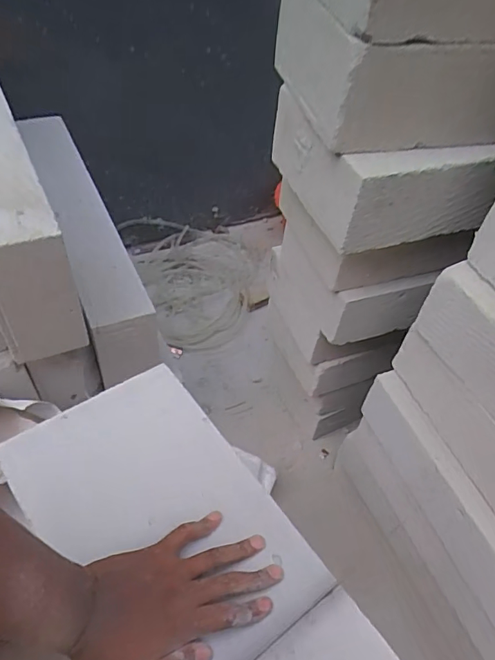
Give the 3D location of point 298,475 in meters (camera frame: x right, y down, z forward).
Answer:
(0.106, 0.302, 0.990)

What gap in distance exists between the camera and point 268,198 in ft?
4.50

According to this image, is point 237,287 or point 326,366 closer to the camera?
point 326,366

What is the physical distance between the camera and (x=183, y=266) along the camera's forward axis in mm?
1323

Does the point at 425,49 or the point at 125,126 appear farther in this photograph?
the point at 125,126

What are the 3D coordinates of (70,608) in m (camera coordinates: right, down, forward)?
(-0.126, 0.199, 0.336)

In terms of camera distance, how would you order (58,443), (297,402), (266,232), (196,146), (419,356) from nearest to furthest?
(58,443) → (419,356) → (297,402) → (196,146) → (266,232)

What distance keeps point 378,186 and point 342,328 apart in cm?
24.7

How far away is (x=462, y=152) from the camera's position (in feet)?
1.62

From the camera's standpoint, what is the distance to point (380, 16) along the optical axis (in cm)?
38.6

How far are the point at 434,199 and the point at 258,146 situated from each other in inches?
32.35

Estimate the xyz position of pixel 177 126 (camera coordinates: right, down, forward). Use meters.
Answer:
(-0.158, -0.462, 1.169)

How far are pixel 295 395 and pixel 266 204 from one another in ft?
1.88

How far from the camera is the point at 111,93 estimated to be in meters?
1.03

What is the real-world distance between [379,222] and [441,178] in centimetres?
7.2

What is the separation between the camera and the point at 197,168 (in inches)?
50.67

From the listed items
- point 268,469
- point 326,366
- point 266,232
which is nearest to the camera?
point 326,366

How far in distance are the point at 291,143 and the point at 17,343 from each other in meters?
0.43

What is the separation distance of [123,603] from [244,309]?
0.93 meters

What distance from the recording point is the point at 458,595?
63.0cm

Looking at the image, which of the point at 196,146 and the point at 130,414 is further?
the point at 196,146

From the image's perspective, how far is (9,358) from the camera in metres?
0.67

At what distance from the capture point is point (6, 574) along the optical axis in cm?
28.4
